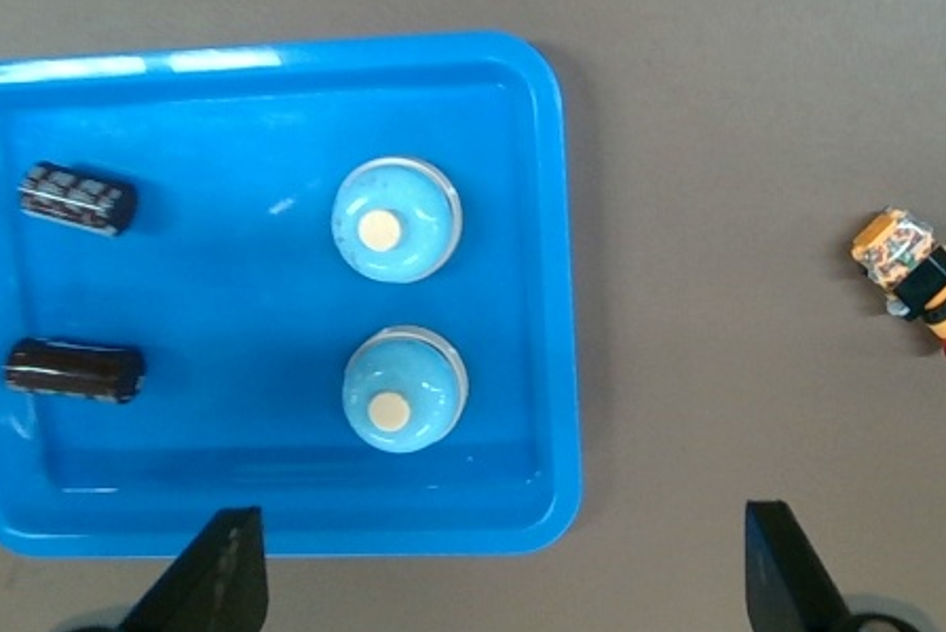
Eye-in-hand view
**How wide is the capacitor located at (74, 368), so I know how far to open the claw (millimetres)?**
26 millimetres

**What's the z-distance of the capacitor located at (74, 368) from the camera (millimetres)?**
424 millimetres

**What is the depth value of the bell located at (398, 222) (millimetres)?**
385 millimetres

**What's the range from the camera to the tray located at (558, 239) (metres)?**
0.394 metres

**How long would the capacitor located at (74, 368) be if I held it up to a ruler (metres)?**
0.068 metres

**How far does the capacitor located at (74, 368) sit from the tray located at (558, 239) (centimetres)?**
26.4 centimetres

